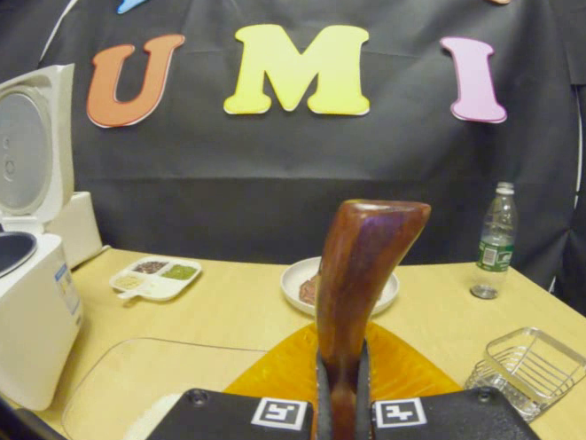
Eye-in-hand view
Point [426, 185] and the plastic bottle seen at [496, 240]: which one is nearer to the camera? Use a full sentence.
Weighing point [426, 185] against the plastic bottle seen at [496, 240] for camera distance, the nearer is the plastic bottle seen at [496, 240].
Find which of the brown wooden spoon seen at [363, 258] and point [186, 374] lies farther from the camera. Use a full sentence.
Depth comparison of the brown wooden spoon seen at [363, 258] and point [186, 374]: the farther is point [186, 374].
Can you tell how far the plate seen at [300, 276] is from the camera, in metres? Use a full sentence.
From the viewpoint of this photo, the plate seen at [300, 276] is 0.495 m away.
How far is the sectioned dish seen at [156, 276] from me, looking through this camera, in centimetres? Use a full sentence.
The distance between the lens and the sectioned dish seen at [156, 276] is 47.5 cm.
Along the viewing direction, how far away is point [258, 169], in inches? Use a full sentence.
In this image, the depth of point [258, 169] is roughly 25.3 in.
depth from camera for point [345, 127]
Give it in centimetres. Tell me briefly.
Point [345, 127] is at a depth of 61.6 cm.
